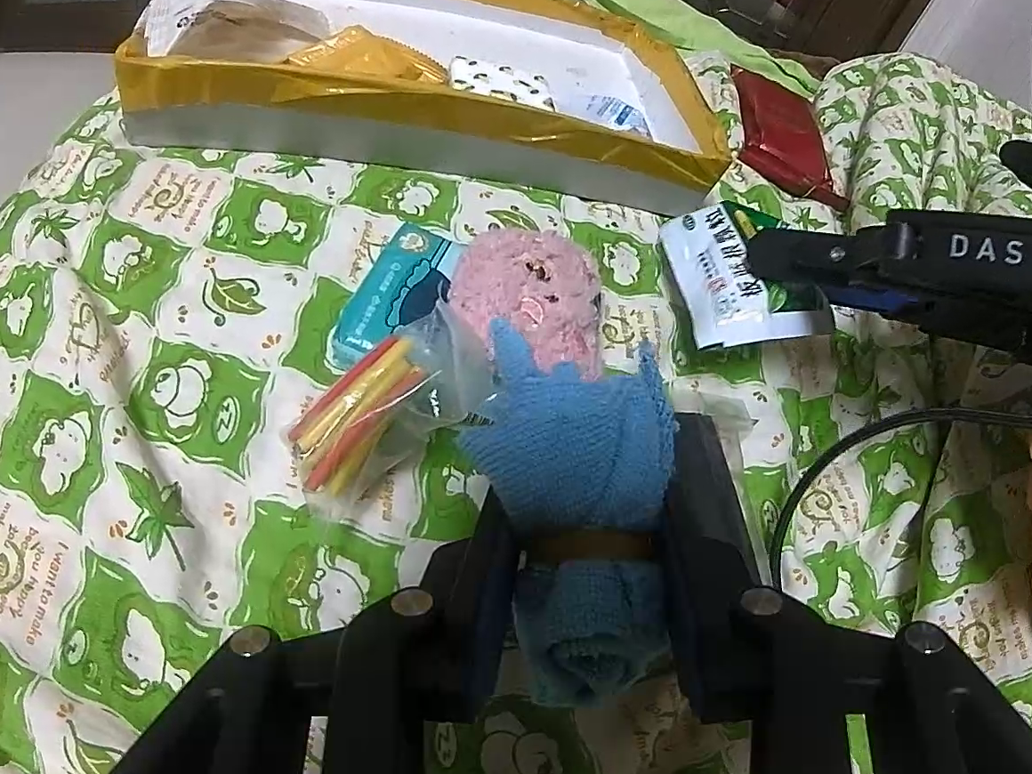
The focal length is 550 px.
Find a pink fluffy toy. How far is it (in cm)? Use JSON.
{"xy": [526, 299], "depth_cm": 14.3}
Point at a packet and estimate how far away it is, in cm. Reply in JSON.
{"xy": [723, 281], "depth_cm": 20.6}
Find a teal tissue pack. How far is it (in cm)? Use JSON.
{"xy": [392, 299], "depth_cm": 15.8}
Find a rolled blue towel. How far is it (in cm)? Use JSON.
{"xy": [579, 450], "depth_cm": 10.3}
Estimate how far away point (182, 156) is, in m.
0.174
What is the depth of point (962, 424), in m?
0.206
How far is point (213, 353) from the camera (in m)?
0.140
